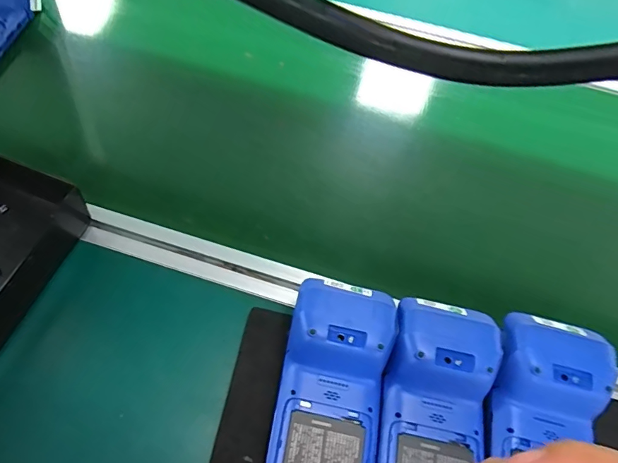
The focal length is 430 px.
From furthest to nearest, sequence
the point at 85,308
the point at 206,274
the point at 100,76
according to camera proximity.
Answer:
the point at 100,76 → the point at 206,274 → the point at 85,308

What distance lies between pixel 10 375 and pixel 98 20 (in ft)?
7.43

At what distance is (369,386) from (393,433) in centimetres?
3.9

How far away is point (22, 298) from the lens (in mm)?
341

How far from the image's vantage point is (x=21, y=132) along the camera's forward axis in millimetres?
643

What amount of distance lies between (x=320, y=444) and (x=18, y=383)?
255 mm

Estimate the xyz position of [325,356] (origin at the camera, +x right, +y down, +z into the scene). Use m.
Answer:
(0.012, 0.100, 0.337)

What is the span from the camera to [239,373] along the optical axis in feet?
1.16

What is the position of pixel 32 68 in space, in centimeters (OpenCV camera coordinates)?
(-39.9, -23.3, 59.9)

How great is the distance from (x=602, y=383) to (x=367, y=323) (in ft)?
0.60

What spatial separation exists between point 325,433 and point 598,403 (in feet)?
0.68

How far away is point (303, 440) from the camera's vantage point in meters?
0.32

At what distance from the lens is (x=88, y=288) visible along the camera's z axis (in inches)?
15.00

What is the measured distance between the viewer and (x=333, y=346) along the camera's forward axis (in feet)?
1.10

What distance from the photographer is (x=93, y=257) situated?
15.44 inches

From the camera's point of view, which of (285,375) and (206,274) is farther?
(206,274)

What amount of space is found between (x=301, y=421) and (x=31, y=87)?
2.030 feet

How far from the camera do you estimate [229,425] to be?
332mm

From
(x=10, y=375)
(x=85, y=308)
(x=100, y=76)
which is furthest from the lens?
(x=100, y=76)

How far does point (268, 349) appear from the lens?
0.37 metres

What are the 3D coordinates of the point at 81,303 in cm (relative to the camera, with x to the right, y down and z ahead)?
(-21.2, 6.7, 37.3)

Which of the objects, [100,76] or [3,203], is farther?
[100,76]

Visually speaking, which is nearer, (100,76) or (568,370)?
(568,370)
